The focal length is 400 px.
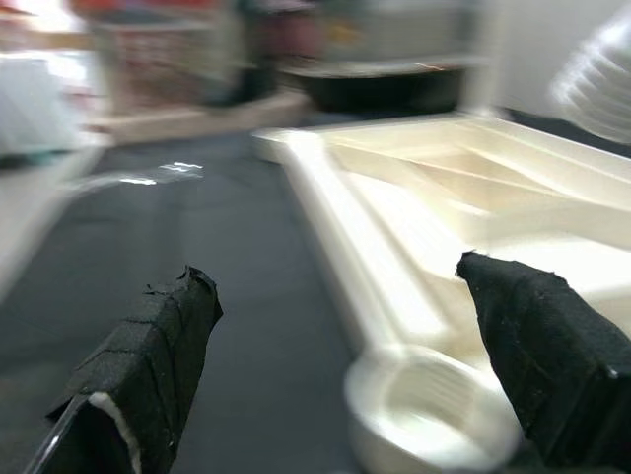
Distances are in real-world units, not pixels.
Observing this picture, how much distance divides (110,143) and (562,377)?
810mm

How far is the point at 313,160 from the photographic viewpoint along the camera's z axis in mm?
430

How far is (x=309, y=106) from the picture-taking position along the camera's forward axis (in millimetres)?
820

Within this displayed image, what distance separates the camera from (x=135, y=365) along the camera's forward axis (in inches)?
2.49

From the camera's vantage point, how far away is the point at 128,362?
6.3 centimetres

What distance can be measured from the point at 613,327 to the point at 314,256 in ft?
0.924

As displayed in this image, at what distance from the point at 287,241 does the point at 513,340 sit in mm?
294

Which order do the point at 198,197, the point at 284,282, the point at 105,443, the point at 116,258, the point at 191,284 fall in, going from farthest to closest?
the point at 198,197, the point at 116,258, the point at 284,282, the point at 191,284, the point at 105,443

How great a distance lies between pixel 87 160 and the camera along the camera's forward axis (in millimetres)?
637

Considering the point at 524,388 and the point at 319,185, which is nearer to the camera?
the point at 524,388

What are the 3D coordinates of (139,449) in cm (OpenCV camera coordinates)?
(-2.9, 3.4, 6.5)

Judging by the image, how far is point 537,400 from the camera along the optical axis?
0.241ft

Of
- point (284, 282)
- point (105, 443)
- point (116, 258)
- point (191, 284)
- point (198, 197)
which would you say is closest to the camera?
point (105, 443)

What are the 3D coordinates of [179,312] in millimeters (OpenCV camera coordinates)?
(-28, 15, 80)

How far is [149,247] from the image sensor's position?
0.383 m

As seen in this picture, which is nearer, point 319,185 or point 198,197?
point 319,185

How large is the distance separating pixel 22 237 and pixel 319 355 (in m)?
0.375

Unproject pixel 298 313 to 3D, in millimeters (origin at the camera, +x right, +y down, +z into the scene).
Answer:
(-15, 53, 281)

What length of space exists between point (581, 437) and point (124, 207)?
48.6 centimetres

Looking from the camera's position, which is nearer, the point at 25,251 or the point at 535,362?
the point at 535,362

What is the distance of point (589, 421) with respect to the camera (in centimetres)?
6.3

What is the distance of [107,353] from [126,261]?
1.095 feet

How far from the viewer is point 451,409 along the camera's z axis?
177 millimetres
